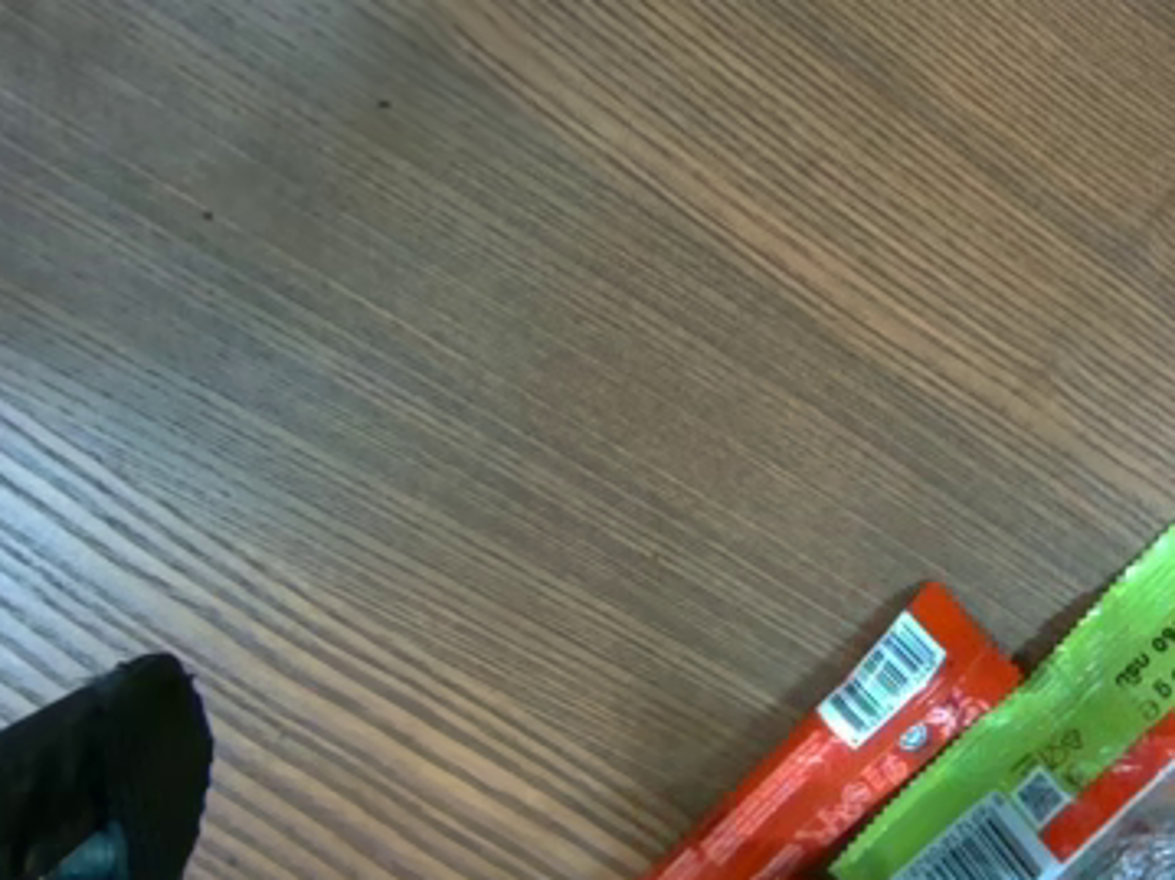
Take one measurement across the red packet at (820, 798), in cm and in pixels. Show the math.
Real size ≈ 2.6 cm
Opposite edges: (775, 754), (850, 828)
Apparent size = √((850 − 775)² + (828 − 754)²) = 105 px
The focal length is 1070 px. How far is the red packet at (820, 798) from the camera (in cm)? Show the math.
Distance from the camera = focal length × real size ÷ apparent size = 1070 × 2.6 ÷ 105 = 26.5 cm
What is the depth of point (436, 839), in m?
0.261
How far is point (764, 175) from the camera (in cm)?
24.6
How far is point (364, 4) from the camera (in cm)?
23.3
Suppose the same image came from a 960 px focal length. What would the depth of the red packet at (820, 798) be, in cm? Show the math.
Distance from the camera = focal length × real size ÷ apparent size = 960 × 2.6 ÷ 105 = 23.8 cm
